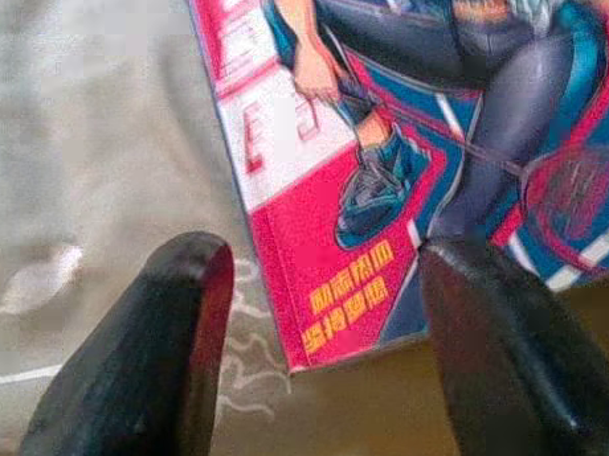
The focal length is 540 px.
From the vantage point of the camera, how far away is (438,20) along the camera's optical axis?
0.582 ft

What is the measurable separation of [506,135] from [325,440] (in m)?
0.11

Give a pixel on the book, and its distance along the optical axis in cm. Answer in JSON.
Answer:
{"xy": [462, 106], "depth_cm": 16.4}

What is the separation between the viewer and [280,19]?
7.60 inches

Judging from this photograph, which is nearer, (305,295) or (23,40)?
(305,295)

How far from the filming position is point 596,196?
14.5cm

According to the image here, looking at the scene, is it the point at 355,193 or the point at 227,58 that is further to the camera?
the point at 227,58

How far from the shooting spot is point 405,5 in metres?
0.18

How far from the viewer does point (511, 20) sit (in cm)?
17.1

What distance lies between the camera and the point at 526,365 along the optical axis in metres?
0.06

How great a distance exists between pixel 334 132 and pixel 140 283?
4.28 inches

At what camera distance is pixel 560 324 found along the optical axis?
2.56 inches

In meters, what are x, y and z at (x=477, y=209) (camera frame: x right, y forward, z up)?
(0.050, 0.152, 0.005)

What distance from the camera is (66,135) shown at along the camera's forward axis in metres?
0.20

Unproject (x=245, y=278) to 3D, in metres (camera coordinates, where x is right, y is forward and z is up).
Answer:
(-0.019, 0.165, -0.016)

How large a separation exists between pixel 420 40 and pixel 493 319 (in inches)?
5.21

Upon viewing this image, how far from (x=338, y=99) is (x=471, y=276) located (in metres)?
0.11

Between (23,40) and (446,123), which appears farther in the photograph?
(23,40)
